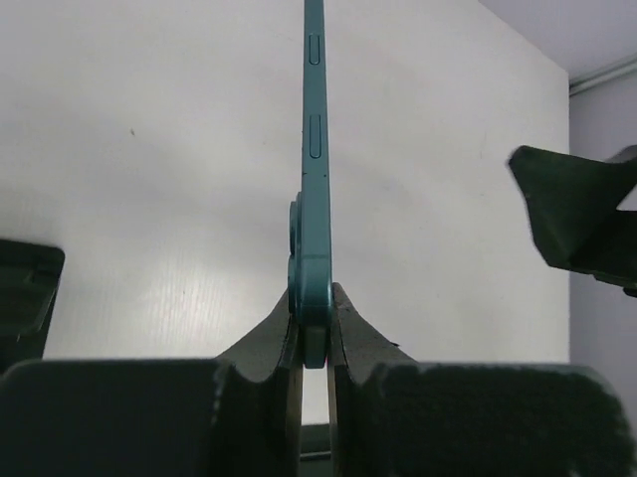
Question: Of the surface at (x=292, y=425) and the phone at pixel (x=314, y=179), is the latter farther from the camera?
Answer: yes

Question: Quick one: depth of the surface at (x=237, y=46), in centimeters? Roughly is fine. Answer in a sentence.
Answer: The z-distance from the camera to the surface at (x=237, y=46) is 43 cm.

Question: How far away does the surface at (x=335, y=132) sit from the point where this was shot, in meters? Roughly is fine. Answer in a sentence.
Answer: In camera coordinates, the surface at (x=335, y=132) has a depth of 0.49 m.

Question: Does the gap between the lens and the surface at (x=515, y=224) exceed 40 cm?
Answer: yes

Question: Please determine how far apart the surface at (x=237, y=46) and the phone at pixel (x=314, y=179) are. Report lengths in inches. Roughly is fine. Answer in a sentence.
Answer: The straight-line distance between the surface at (x=237, y=46) and the phone at pixel (x=314, y=179) is 15 in.

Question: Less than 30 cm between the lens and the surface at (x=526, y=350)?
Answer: no

